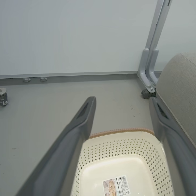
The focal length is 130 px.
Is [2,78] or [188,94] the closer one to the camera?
[188,94]

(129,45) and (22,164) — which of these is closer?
(22,164)

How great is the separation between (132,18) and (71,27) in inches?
11.73

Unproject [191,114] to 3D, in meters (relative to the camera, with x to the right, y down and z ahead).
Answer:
(0.333, 0.059, 0.429)

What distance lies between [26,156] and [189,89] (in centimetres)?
64.3

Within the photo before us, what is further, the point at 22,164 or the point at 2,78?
the point at 2,78

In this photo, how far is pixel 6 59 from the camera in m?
0.679

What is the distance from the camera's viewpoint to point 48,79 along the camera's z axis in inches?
33.71

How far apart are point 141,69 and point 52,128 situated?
601 mm

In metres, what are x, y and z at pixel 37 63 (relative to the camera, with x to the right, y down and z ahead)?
(-0.304, -0.175, 0.718)

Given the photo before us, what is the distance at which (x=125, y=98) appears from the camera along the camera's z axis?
75.4cm

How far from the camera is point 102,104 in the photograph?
71.8cm

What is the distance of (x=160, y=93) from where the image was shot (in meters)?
0.607

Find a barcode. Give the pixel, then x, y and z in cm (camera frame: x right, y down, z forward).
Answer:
(115, 187), at (5.9, 29.8, 44.1)

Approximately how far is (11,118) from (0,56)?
0.960ft

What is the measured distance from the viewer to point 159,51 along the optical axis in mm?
772

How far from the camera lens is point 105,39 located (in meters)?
0.680

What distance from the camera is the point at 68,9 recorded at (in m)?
0.571
